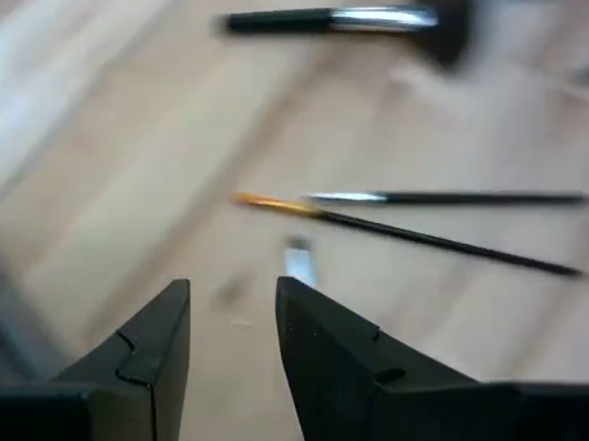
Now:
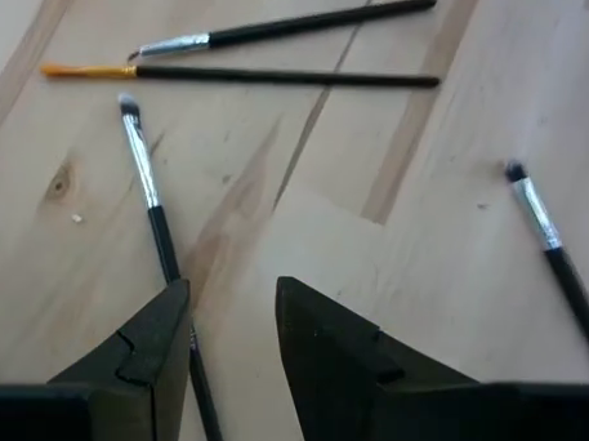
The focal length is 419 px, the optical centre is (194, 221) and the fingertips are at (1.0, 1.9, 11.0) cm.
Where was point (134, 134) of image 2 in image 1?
[299, 264]
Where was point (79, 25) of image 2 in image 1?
[269, 163]
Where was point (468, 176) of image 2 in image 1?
out of view
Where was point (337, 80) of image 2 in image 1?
[482, 253]
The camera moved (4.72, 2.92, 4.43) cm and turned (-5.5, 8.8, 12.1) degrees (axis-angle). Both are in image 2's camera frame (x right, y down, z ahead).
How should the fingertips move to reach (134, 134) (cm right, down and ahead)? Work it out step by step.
Same point in image 1: (299, 264)
Lens distortion: small
Corrected for the turn = (299, 264) rotated by (5.5, -8.8, -12.1) degrees = (235, 208)
Shift in x = 235 - 134 = 101 px
Pixels from centre = 235 - 194 = 41 px
Depth = (focal length · move right - pixels from centre · move ahead) / shift = (419 · 4.72 - 41 · 4.43) / 101 = (1977.68 - 181.63) / 101 = 1796.05 / 101 = 17.8 cm
Right of the camera = (x - centre x) · depth / focal length = (134 - 194) · 17.8 / 419 = -2.5 cm
Down from the camera = (y - centre y) · depth / focal length = (134 - 221) · 17.8 / 419 = -3.7 cm
From the fingertips = (right, down, depth) - fingertips = (-2.5, -3.7, 17.8) - (1.0, 1.9, 11.0) = (-3.5, -5.6, 6.8) cm
Would closing now pinch that exact spot? no
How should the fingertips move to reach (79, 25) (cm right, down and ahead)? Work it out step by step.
Same point in image 1: (269, 163)
Lens distortion: small
Corrected for the turn = (269, 163) rotated by (5.5, -8.8, -12.1) degrees = (187, 115)
Shift in x = 187 - 79 = 108 px
Pixels from centre = 187 - 194 = -7 px
Depth = (focal length · move right - pixels from centre · move ahead) / shift = (419 · 4.72 - (-7) · 4.43) / 108 = (1977.68 - (-31.01)) / 108 = 2008.69 / 108 = 18.6 cm
Right of the camera = (x - centre x) · depth / focal length = (79 - 194) · 18.6 / 419 = -5.1 cm
Down from the camera = (y - centre y) · depth / focal length = (25 - 221) · 18.6 / 419 = -8.7 cm
From the fingertips = (right, down, depth) - fingertips = (-5.1, -8.7, 18.6) - (1.0, 1.9, 11.0) = (-6.1, -10.6, 7.6) cm
Would closing now pinch that exact spot? no
